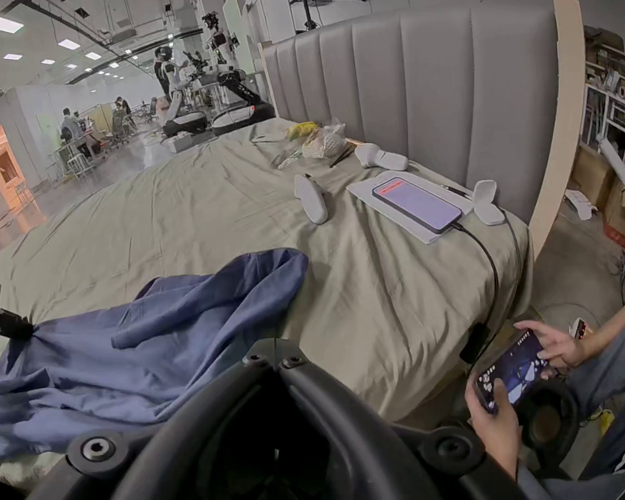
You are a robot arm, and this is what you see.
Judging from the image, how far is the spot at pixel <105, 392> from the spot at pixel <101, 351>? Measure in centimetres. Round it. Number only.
6
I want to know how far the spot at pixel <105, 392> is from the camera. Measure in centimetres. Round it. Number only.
22
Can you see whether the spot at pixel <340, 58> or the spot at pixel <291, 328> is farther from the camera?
spot at pixel <340, 58>
